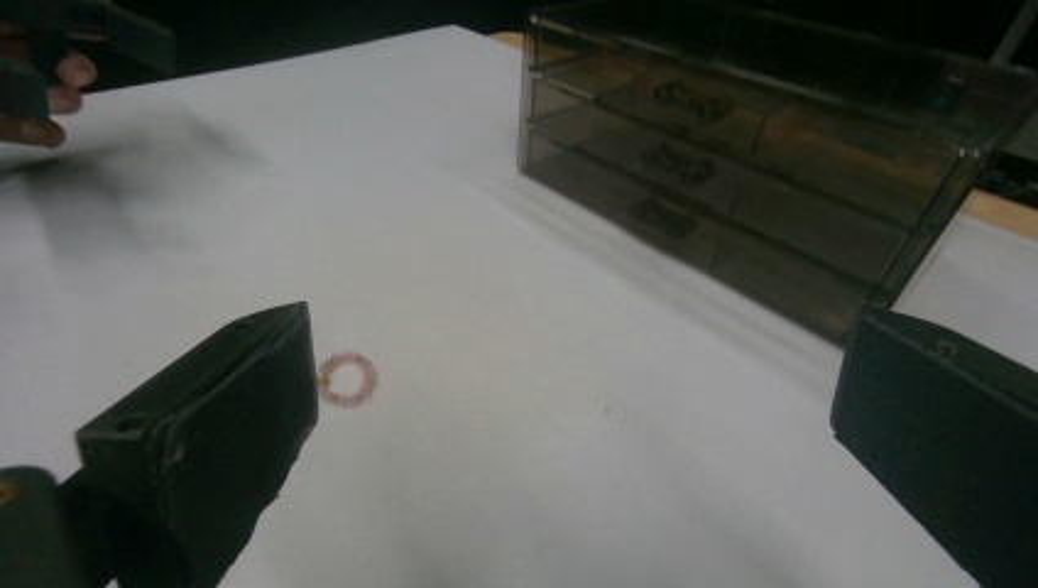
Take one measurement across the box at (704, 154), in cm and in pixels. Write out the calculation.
Actual span ≈ 23.1 cm
Endpoints: (523, 113), (952, 210)
Span in the image = √((952 − 523)² + (210 − 113)²) = 440 px
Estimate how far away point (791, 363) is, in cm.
24.6
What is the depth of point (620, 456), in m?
0.20
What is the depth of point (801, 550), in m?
0.18
